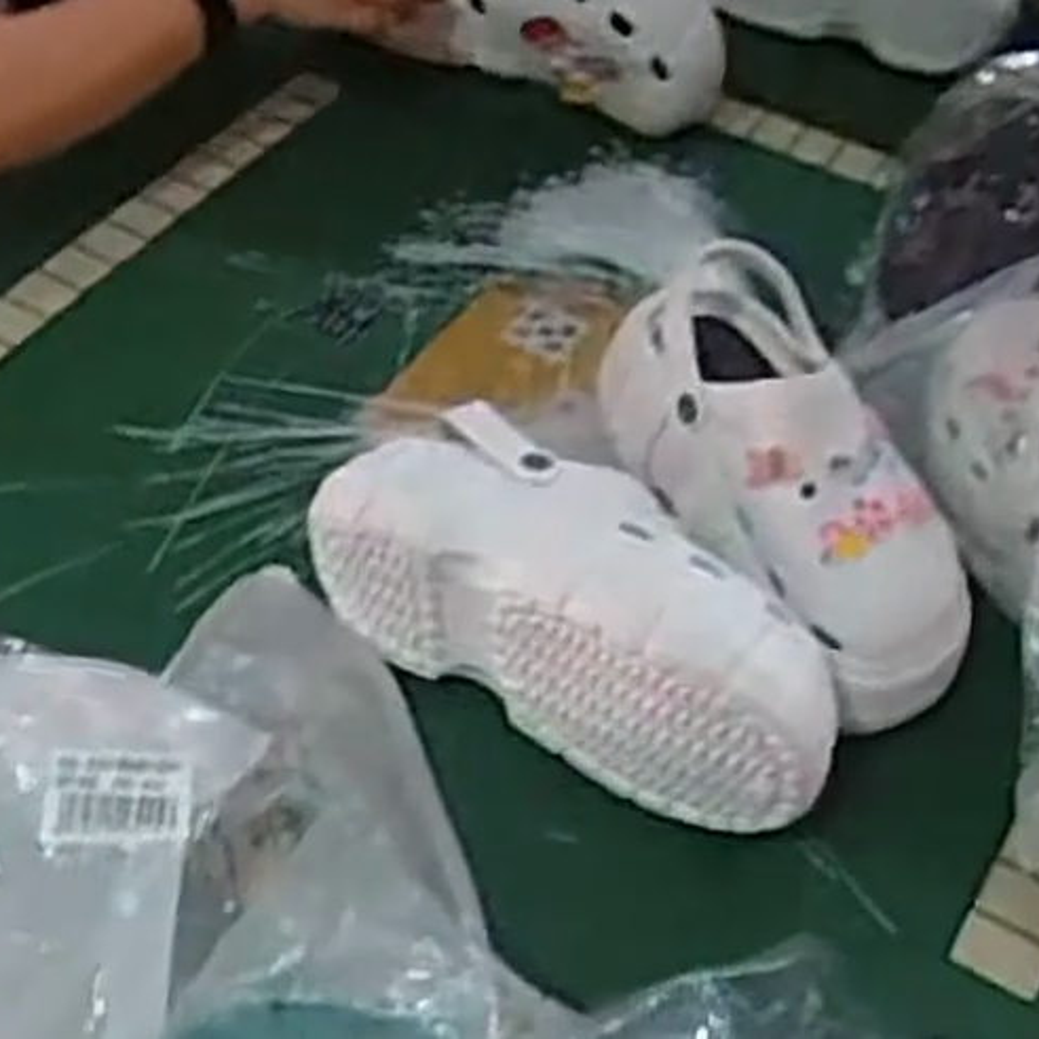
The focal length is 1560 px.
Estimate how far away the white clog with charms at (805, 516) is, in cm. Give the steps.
Edge pixels: (656, 286), (924, 712)
Physical span ≈ 26.0 cm
Apparent span = √((924 - 656)² + (712 - 286)²) = 503 px
Depth = focal length · physical span / apparent span = 1560 · 26.0 / 503 = 80.6 cm
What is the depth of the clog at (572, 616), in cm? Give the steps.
Edge pixels: (332, 470), (831, 762)
Physical span ≈ 27.6 cm
Apparent span = √((831 - 332)² + (762 - 470)²) = 578 px
Depth = focal length · physical span / apparent span = 1560 · 27.6 / 578 = 74.5 cm
